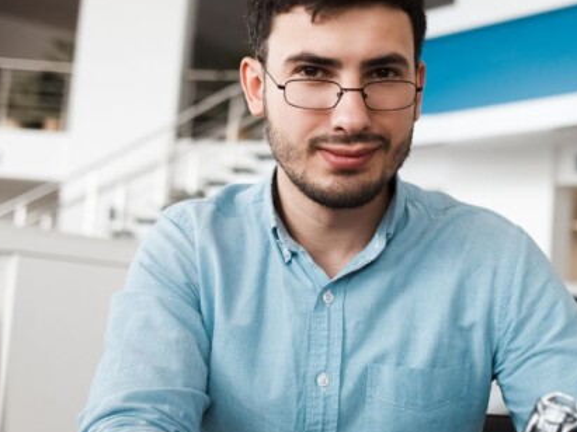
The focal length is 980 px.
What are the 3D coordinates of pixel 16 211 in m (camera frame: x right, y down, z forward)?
(-3.11, -0.06, 11.68)

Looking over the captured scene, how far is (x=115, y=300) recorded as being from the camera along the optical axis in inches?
53.3

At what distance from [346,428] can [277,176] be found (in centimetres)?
39

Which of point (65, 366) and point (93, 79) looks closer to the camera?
point (65, 366)

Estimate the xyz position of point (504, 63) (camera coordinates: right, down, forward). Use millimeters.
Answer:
(2002, -1416, 8976)

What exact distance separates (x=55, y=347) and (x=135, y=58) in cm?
1118

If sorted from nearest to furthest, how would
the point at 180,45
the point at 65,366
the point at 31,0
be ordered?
the point at 65,366
the point at 180,45
the point at 31,0

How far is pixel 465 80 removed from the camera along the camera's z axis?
370 inches

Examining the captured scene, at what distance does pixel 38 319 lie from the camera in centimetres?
212

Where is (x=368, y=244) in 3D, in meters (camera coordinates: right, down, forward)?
(0.11, 0.04, 1.41)

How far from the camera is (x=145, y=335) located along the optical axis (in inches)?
49.9

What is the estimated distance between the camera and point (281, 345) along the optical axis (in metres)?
1.33

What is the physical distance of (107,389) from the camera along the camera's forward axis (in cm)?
122

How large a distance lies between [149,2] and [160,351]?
1237 cm

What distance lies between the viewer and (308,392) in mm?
1314

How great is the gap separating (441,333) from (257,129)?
36.1ft

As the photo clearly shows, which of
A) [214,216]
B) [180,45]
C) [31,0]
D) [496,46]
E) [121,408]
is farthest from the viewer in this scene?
[31,0]

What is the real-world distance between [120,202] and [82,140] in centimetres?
138

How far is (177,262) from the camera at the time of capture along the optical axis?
54.3 inches

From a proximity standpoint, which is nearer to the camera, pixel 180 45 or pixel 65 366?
pixel 65 366

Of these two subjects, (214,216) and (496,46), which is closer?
(214,216)

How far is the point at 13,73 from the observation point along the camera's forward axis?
14229 mm

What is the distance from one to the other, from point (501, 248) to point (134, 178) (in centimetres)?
1114
